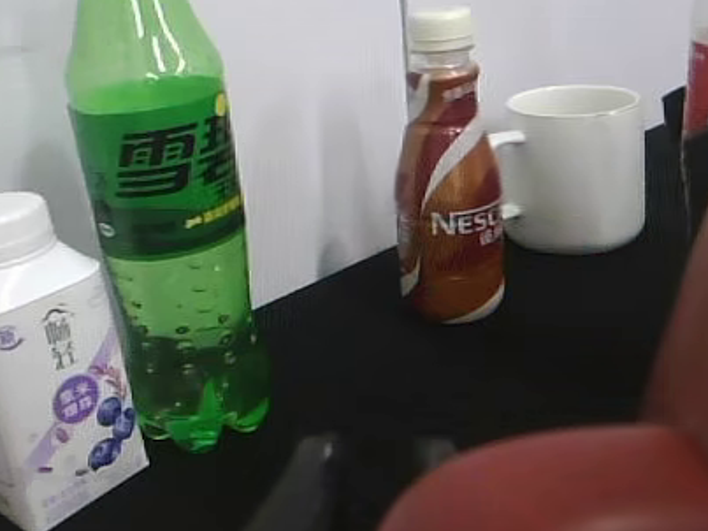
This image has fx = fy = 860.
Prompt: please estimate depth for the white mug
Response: About 20.4 inches.

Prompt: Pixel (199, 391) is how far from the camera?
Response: 14.3 inches, roughly.

